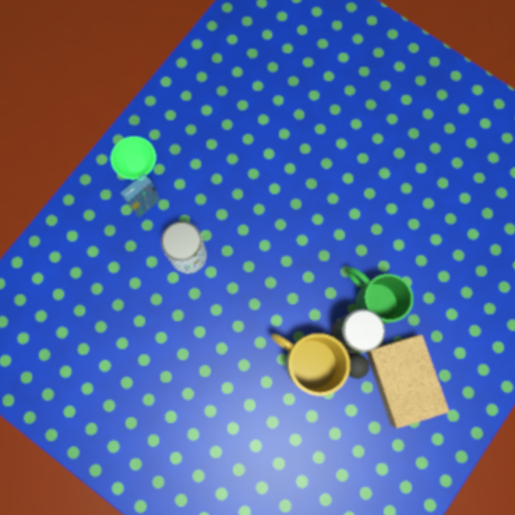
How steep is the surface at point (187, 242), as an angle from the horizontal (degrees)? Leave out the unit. 0
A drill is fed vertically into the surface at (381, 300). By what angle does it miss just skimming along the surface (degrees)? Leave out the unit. 90
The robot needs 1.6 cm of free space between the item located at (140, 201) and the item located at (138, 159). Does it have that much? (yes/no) yes
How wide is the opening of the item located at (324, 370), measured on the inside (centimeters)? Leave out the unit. 8.8
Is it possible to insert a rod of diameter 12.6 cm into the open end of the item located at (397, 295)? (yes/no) no
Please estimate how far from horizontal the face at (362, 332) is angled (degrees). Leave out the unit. 0
